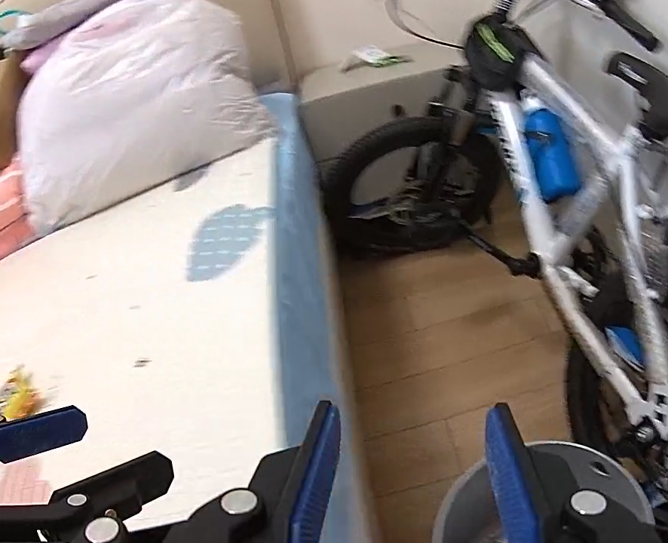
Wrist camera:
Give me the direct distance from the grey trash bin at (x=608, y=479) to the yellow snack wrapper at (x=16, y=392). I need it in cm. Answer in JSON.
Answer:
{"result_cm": 65}
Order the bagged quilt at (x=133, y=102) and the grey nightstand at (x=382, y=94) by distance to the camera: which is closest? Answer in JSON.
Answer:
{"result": "bagged quilt"}
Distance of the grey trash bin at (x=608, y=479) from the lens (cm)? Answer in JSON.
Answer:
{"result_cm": 41}
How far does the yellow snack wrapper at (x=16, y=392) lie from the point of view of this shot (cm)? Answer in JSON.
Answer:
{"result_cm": 40}
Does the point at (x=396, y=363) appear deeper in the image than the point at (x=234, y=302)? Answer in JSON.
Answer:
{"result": true}
